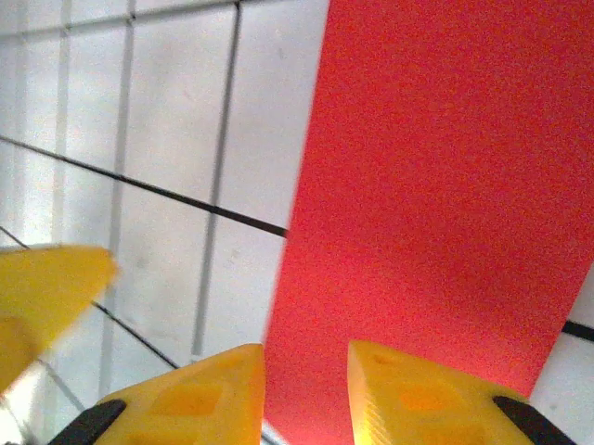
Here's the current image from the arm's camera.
Q1. Distance of pixel [458, 49] from the lens? Measure in millimeters. No need to be exact. Leave out the unit.
A1. 114

Q2. What is the distance between the camera and pixel [209, 237]? Measure in millimeters. No need to be exact. Leave out the unit.
A2. 193

Q3. please estimate depth for pixel [350, 143]
Measure in millimeters. No need to be exact. Leave out the unit.
A3. 139

Q4. What's the camera depth reading for pixel [317, 155]? Measure in millimeters. No need to be exact. Leave out the unit.
A4. 148

